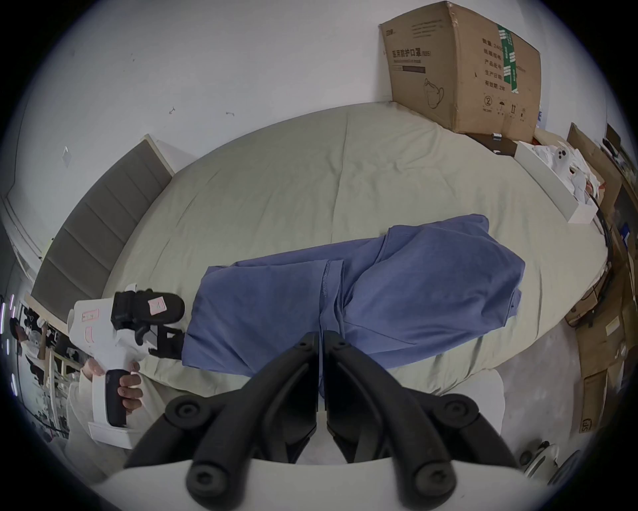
Operator: How far away from the viewer does the surface at x=359, y=188 sit? Measure in centimeters.
Robot: It's about 33.7 cm away.
Operator: Tell me the distance between the camera and the surface at x=185, y=228. Measure in centimeters.
Robot: 42.7 cm, roughly.
Operator: distance camera the surface at x=278, y=364
Measure in centimeters.
Robot: The camera is 7.2 cm from the surface at x=278, y=364.
